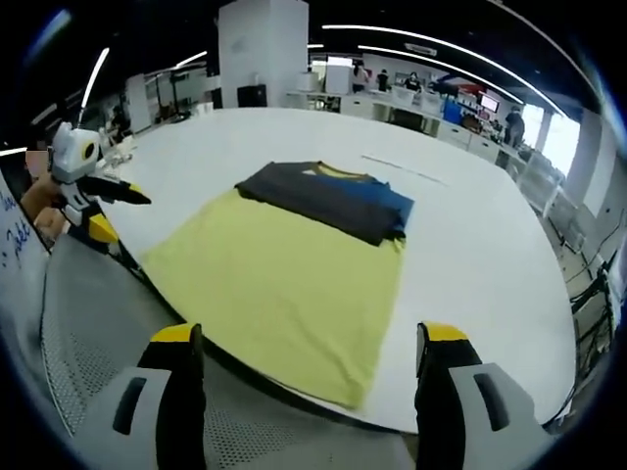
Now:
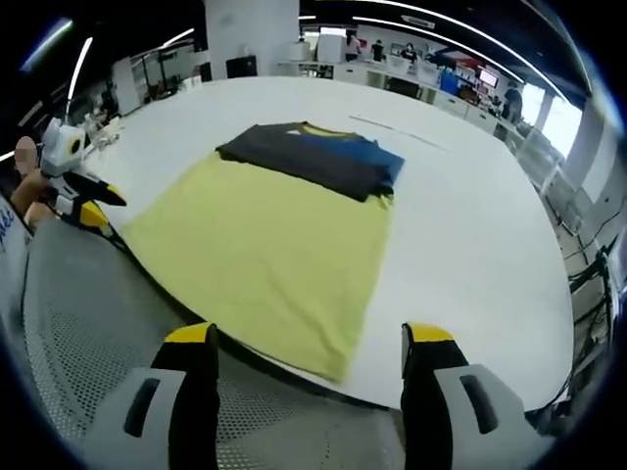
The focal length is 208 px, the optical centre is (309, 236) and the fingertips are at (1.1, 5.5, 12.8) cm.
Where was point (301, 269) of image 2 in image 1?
[320, 309]
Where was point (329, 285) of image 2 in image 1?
[347, 323]
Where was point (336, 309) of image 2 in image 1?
[353, 345]
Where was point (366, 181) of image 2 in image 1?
[380, 225]
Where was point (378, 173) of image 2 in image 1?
[391, 217]
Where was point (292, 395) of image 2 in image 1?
[310, 421]
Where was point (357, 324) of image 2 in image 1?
[373, 358]
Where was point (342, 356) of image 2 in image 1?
[359, 387]
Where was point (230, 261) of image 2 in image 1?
[251, 299]
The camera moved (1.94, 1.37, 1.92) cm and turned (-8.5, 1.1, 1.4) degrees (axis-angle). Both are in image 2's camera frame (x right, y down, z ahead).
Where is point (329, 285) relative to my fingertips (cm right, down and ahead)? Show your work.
Same point in image 1: (347, 323)
Lens distortion: too large to triangulate
Depth ≈ 20.5 cm
Right of the camera ≈ 2.0 cm
Down from the camera ≈ 5.0 cm
From the fingertips = (right, down, depth) - fingertips = (2.0, 5.0, 20.5) - (1.1, 5.5, 12.8) = (0.9, -0.5, 7.7) cm
Would closing now pinch that exact spot? no
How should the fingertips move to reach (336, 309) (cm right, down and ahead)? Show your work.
Same point in image 1: (353, 345)
Lens distortion: too large to triangulate
Depth ≈ 18.9 cm
Right of the camera ≈ 2.6 cm
Down from the camera ≈ 7.1 cm
From the fingertips = (right, down, depth) - fingertips = (2.6, 7.1, 18.9) - (1.1, 5.5, 12.8) = (1.5, 1.6, 6.1) cm
Would closing now pinch that exact spot? no
